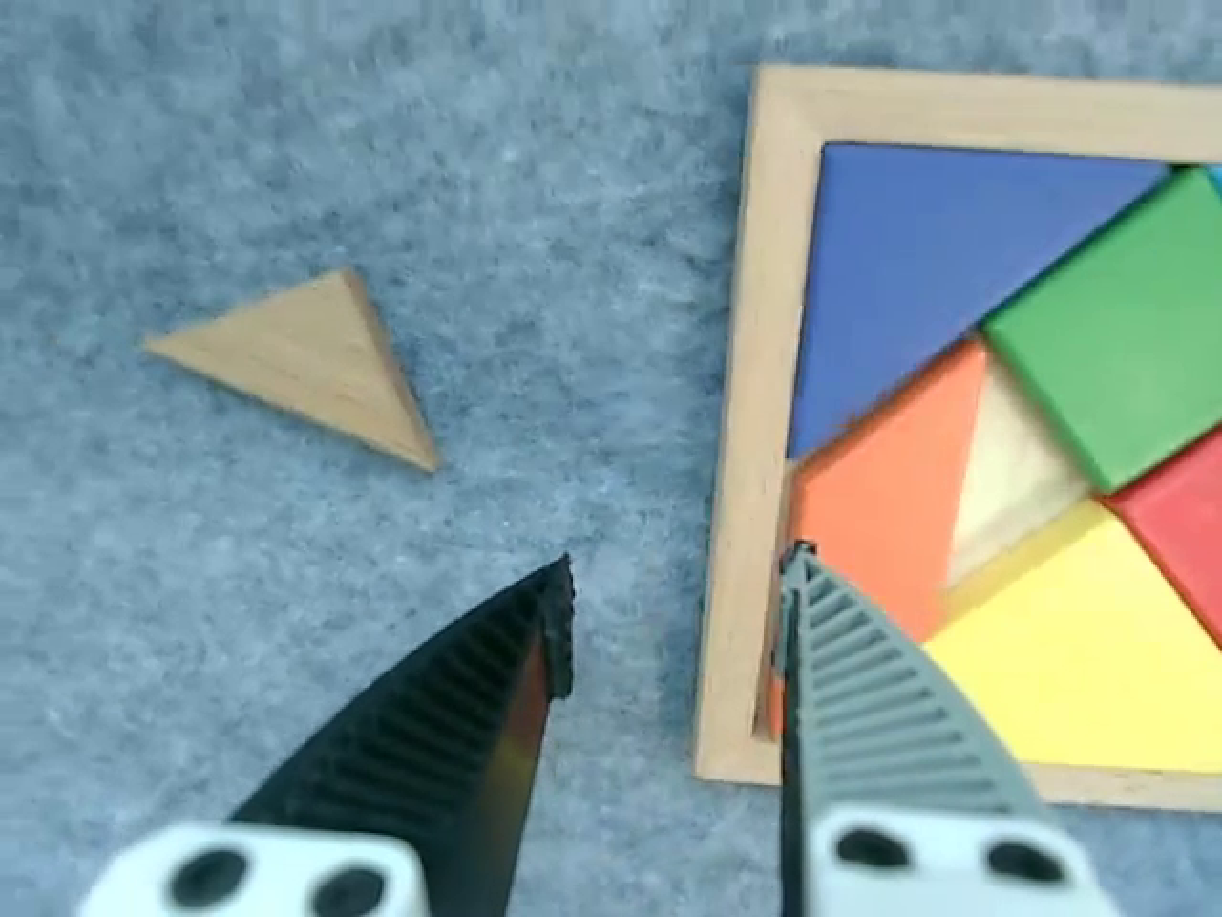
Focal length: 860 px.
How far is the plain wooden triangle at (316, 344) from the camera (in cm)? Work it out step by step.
Actual size ≈ 2.4 cm
Endpoints: (288, 411), (348, 271)
Size in pixels = √((348 − 288)² + (411 − 271)²) = 152 px
Depth = focal length × actual size ÷ size in pixels = 860 × 2.4 ÷ 152 = 13.6 cm
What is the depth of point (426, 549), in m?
0.15
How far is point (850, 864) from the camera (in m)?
0.07
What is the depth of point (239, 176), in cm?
13.2
